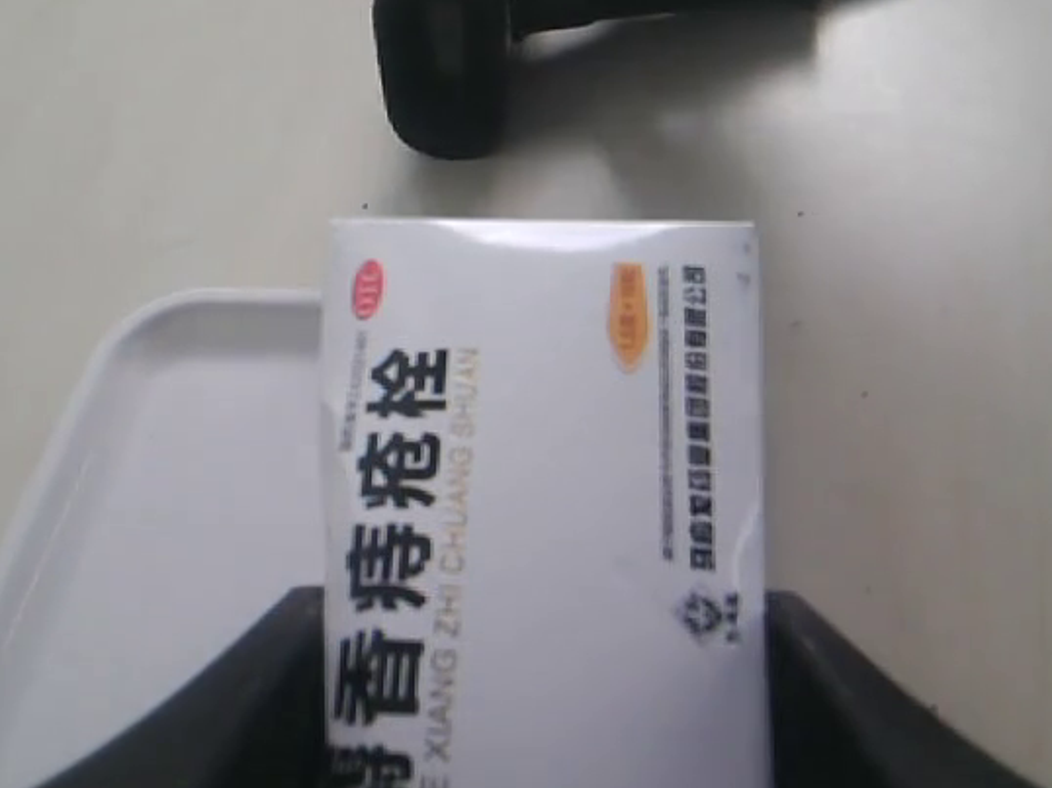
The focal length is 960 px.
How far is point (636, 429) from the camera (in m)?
0.107
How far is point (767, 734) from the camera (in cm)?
10.0
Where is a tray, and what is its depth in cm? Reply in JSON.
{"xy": [167, 519], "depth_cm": 27.2}
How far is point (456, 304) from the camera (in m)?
0.112
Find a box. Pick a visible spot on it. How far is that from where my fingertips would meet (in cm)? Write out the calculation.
Where the fingertips would meet: at (557, 658), depth ≈ 12.0 cm
Box: at (544, 523), depth ≈ 10.4 cm
Ahead = object depth - fingertip depth = 10.4 - 12.0 = -1.6 cm
Right of the fingertips ≈ -0.2 cm
Down from the fingertips ≈ -1.9 cm
Total distance = √(ahead² + right² + down²) = √((-1.6)² + (-0.2)² + (-1.9)²) = 2.5 cm
